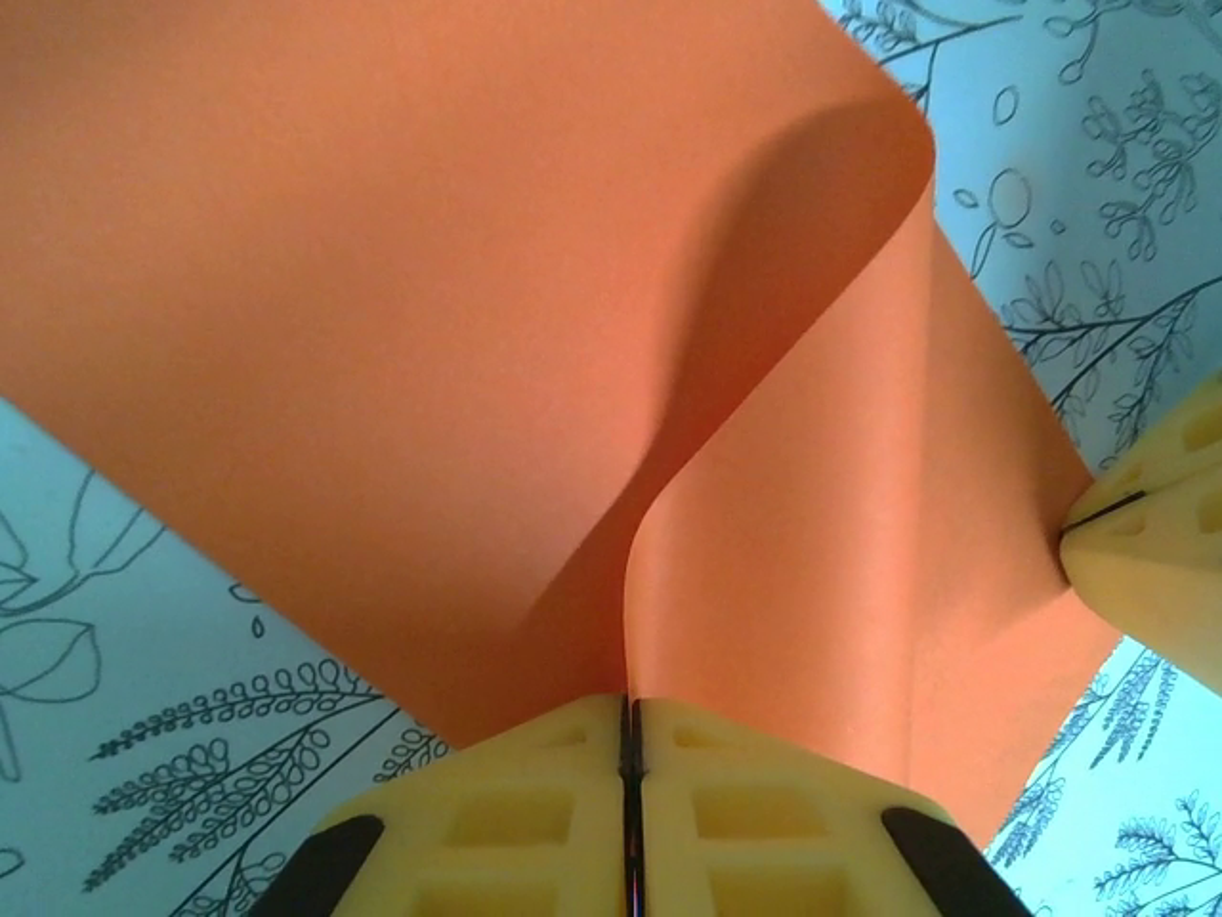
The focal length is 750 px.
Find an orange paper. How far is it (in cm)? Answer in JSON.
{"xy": [548, 339], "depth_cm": 8.8}
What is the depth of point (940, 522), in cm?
11.6
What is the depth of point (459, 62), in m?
0.081
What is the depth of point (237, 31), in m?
0.073
